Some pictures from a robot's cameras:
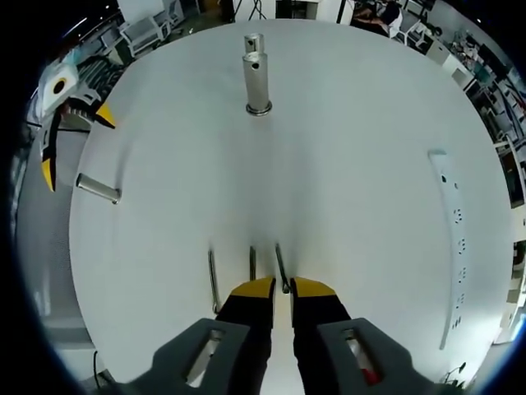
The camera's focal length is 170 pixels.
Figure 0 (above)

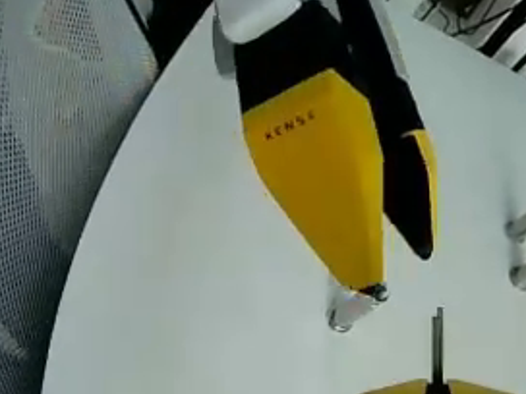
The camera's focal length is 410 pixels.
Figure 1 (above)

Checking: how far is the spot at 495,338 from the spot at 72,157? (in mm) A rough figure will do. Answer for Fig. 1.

365 mm

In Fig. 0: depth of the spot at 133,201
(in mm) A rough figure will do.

136 mm

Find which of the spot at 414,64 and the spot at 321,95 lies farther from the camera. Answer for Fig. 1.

the spot at 414,64

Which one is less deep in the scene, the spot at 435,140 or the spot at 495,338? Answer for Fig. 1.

the spot at 495,338

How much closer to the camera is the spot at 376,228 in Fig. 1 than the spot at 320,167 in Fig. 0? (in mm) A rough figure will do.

45 mm

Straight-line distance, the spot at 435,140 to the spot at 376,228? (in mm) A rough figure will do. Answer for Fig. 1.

338 mm

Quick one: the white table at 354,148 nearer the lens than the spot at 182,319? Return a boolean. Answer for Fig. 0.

false

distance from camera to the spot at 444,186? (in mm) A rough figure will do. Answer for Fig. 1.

360 mm

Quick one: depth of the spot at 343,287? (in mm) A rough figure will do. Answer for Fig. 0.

118 mm

